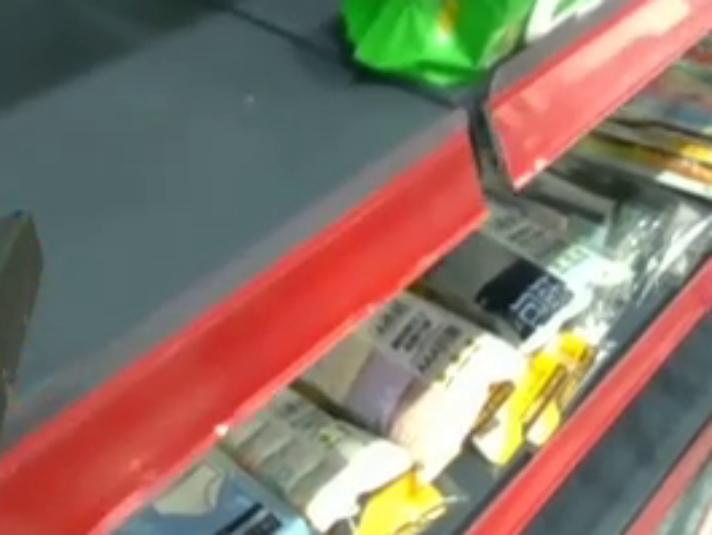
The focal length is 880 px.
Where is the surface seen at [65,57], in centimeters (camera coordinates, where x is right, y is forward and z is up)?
(-12.8, 38.5, 9.2)

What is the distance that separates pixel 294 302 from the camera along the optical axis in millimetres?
298

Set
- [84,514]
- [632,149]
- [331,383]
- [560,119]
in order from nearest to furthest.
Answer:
[84,514] < [560,119] < [331,383] < [632,149]

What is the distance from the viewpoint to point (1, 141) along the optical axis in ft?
1.097

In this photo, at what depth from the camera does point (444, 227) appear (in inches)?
13.70

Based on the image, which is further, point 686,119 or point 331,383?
point 686,119

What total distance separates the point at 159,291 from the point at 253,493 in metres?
0.399

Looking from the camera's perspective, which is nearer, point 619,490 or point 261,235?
point 261,235

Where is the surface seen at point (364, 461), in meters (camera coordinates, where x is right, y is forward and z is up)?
(0.005, 0.663, -0.147)

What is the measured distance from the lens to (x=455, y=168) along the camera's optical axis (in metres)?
0.346

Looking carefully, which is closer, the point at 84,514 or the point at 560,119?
the point at 84,514

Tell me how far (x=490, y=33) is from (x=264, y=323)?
0.475ft

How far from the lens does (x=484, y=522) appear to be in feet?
2.258

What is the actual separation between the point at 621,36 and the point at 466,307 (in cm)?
34.2

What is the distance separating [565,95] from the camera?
393 millimetres

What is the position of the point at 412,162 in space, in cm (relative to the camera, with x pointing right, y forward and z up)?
(2.0, 33.0, 3.8)

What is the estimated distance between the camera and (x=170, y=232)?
291 millimetres

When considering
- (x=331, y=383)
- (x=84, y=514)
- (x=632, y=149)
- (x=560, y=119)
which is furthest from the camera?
(x=632, y=149)

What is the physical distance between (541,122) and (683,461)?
2.985 feet

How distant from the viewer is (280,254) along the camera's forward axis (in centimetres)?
29.2

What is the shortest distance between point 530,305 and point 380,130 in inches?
16.22

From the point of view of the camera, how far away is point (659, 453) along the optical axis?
3.827 ft

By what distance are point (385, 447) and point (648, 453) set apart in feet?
2.024
